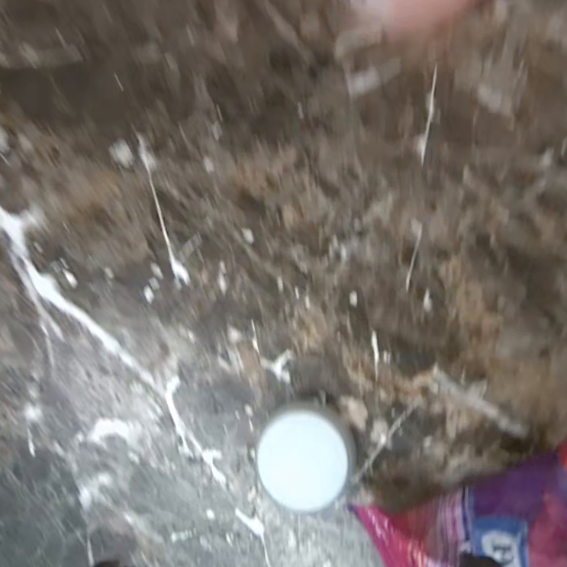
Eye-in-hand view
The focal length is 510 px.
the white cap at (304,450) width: 3.7 cm.
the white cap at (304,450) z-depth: 20.4 cm.
